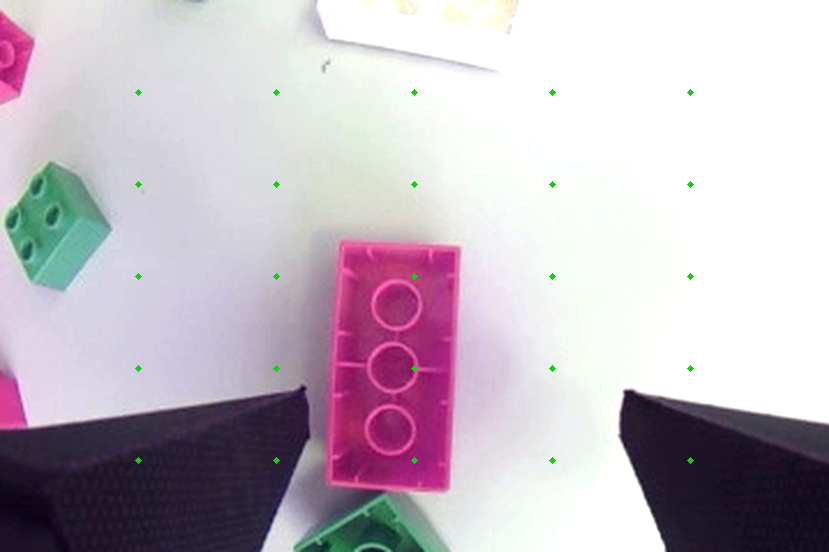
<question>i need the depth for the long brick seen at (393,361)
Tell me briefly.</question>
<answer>Its depth is about 0.131 m.</answer>
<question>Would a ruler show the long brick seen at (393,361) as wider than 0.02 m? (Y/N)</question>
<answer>Y.</answer>
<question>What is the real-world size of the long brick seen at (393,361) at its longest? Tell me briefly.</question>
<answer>I'd put the long brick seen at (393,361) at 0.064 m.</answer>
